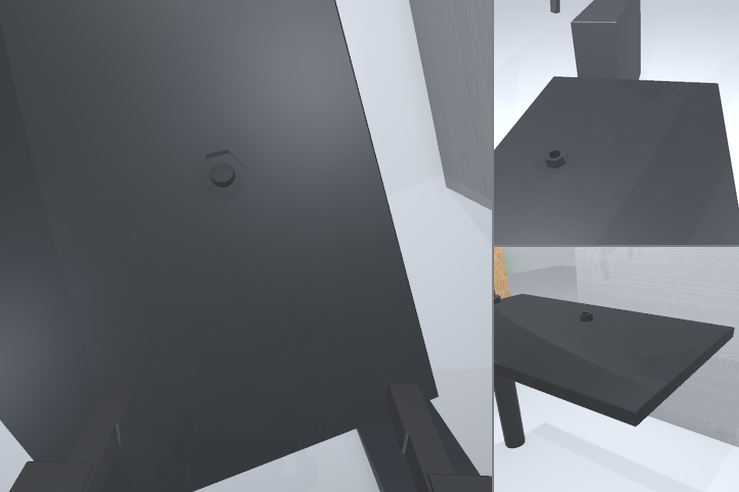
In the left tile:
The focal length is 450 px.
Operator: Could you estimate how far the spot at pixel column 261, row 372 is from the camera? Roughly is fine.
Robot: 56 cm
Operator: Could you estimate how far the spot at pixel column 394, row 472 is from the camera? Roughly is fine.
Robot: 114 cm
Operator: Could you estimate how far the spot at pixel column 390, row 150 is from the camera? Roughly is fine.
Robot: 114 cm
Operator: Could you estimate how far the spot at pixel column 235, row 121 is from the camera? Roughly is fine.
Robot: 44 cm
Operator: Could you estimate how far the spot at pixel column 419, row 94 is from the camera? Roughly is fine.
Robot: 109 cm
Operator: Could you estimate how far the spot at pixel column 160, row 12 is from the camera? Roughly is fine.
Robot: 40 cm
